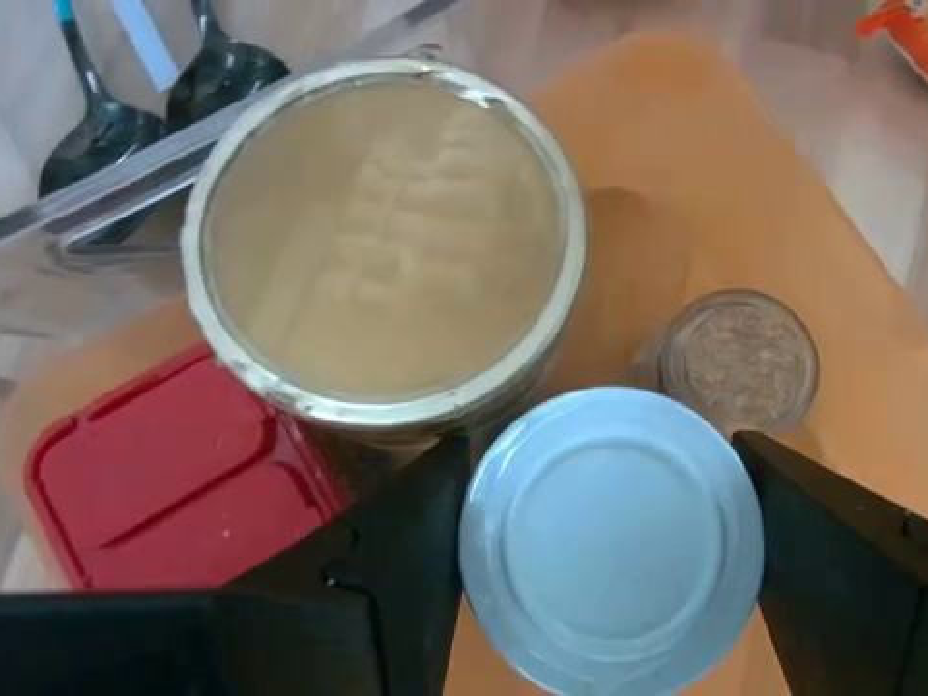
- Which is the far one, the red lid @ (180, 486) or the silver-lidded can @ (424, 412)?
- The red lid.
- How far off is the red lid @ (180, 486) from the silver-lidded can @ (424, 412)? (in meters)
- Roughly 0.054 m.
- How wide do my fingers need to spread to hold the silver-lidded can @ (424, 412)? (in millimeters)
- Roughly 57 mm.
